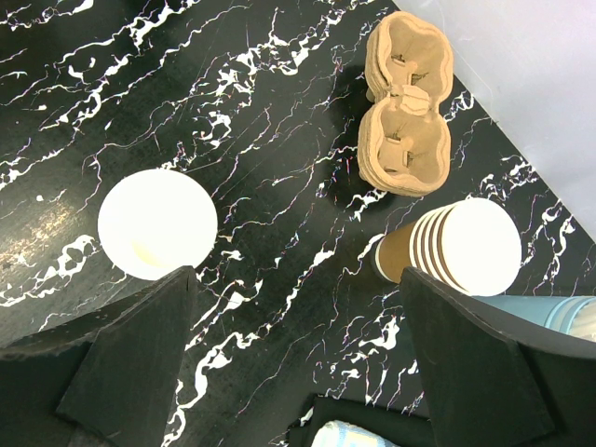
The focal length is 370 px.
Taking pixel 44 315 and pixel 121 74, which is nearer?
pixel 44 315

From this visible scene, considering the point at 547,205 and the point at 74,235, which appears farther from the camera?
the point at 547,205

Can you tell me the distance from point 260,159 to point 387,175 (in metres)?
0.143

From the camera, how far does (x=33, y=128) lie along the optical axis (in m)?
0.347

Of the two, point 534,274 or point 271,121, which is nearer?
point 271,121

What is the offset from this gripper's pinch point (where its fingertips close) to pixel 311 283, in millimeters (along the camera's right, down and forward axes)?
(13, 44, 265)

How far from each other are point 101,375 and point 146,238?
8.90 inches

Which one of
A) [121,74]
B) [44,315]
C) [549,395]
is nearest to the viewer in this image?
[549,395]

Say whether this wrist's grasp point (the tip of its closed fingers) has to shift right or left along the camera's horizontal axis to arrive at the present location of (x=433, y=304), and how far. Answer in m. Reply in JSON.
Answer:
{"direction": "right", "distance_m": 0.043}

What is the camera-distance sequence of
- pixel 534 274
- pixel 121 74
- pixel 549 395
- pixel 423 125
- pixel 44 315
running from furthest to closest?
pixel 534 274
pixel 423 125
pixel 121 74
pixel 44 315
pixel 549 395

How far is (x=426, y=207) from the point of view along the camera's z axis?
48.1 centimetres

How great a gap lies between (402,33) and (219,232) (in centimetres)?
32.2

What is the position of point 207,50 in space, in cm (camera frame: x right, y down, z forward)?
(-10.8, -20.2, 41.5)

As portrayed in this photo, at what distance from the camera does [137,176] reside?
0.282 meters

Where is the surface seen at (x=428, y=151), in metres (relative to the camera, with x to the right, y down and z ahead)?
(0.149, -0.089, 0.427)

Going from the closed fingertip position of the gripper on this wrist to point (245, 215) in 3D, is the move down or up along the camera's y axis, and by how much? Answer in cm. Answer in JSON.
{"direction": "up", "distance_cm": 3.2}

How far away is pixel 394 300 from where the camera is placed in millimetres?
445

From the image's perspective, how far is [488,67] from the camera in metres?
0.492

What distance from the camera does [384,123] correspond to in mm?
425

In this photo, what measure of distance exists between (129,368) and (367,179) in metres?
0.347

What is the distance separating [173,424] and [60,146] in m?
0.291

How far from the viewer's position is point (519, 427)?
70mm

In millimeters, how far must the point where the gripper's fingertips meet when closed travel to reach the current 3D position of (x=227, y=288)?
251

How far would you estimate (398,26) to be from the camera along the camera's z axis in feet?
1.404

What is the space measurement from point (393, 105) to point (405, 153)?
63mm

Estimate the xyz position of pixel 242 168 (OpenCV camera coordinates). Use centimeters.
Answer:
(-6.6, -6.6, 40.8)

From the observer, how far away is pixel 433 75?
0.447m
